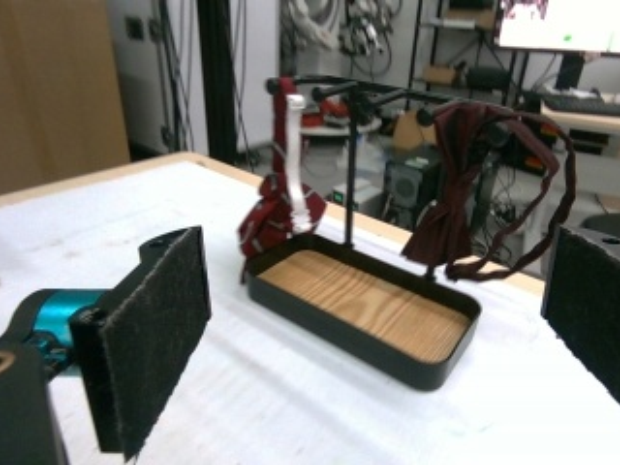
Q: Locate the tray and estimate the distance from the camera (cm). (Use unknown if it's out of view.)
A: (357,353), 33 centimetres
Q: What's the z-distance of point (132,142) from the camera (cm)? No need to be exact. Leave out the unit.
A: 238
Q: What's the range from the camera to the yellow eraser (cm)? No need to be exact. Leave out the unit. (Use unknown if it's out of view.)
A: unknown
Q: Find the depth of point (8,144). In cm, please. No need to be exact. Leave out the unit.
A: 167
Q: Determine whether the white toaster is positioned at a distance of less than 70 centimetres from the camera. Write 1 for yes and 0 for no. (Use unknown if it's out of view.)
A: unknown
